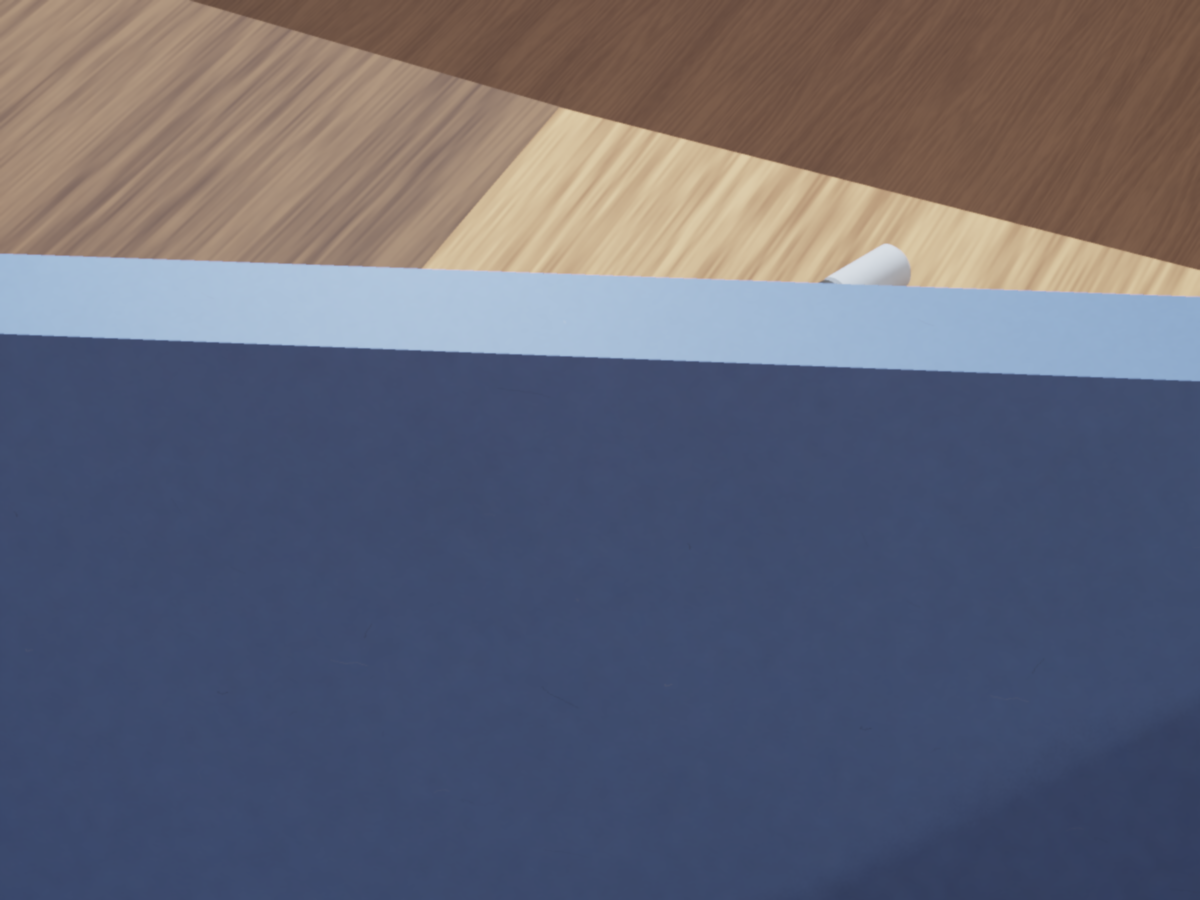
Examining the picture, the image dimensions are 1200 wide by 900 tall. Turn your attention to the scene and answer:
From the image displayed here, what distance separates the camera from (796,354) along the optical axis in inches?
10.15

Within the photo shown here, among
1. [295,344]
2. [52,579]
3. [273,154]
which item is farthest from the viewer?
[273,154]

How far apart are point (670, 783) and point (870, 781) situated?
2.3cm

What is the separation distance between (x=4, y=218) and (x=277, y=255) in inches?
2.08

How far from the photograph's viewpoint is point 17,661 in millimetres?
300

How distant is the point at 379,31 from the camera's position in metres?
1.651

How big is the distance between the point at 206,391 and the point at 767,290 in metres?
0.057

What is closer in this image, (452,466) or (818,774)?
(452,466)

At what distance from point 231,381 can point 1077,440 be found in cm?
8.4

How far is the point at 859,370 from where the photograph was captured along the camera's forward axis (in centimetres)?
25.6

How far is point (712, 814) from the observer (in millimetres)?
304

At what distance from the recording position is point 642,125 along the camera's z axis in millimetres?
1564

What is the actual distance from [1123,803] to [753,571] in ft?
0.173

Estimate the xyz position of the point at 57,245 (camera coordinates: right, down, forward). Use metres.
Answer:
(-0.097, -0.037, 0.475)

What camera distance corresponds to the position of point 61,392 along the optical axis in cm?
27.1

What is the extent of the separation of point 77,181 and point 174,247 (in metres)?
0.029

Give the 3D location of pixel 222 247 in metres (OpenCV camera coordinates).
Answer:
(-0.067, -0.036, 0.472)

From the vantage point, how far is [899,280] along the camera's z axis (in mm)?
447

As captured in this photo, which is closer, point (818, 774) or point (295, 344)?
point (295, 344)

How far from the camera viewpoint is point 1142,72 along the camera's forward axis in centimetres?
157.8

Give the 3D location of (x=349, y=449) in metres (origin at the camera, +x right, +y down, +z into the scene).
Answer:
(-0.026, 0.000, 0.272)

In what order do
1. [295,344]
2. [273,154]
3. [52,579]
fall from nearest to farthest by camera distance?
[295,344], [52,579], [273,154]

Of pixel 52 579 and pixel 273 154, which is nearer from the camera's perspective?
pixel 52 579
